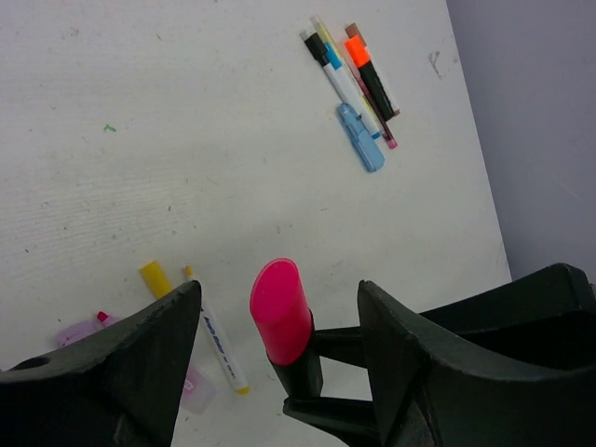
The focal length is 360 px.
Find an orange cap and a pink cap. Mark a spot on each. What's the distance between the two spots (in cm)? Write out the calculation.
Orange cap: pixel (355, 46), depth ≈ 41.7 cm
Pink cap: pixel (280, 311), depth ≈ 12.9 cm
Difference across the image ≈ 24.8 cm
Depth difference = 41.7 − 12.9 = 28.8 cm
Distance = √(difference across the image² + depth difference²) = √(24.8² + 28.8²) = 38.0 cm
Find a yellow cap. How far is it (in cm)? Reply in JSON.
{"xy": [154, 275], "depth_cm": 25.8}
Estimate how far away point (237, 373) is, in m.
0.290
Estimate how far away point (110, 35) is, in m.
0.262
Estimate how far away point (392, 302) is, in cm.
11.5
